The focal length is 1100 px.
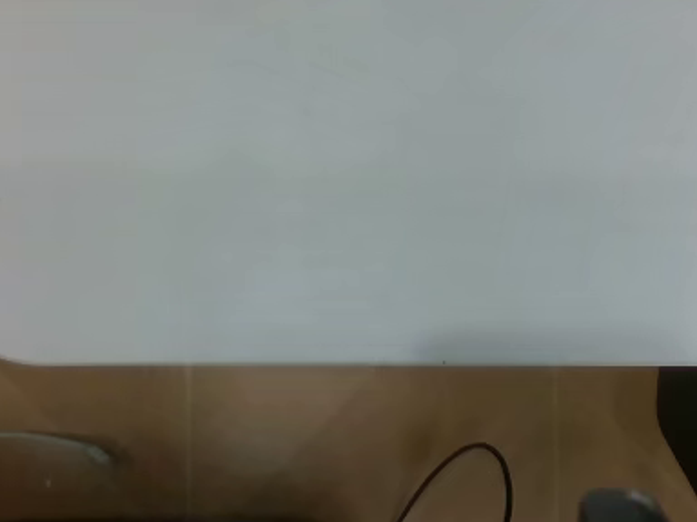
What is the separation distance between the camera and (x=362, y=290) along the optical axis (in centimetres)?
41.4

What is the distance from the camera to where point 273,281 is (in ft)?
1.360

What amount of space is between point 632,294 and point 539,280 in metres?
0.035

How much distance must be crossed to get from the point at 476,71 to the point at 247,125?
0.088m

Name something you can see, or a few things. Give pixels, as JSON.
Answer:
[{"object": "wooden floor", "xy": [262, 455]}, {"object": "black cable", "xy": [507, 506]}]

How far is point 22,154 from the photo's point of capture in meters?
0.416

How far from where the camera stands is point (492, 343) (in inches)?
16.31

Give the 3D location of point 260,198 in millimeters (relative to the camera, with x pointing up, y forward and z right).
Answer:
(24, 415, -33)

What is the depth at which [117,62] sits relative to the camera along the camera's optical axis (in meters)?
0.416

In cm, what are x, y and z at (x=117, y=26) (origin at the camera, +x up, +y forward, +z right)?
(8.8, 41.7, -8.7)

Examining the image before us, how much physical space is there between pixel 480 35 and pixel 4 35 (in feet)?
0.583

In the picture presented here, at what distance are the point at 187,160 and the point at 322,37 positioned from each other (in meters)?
0.069

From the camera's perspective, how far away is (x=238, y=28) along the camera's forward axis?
16.39 inches

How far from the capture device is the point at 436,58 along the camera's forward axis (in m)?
0.416

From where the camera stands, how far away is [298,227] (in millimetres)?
415
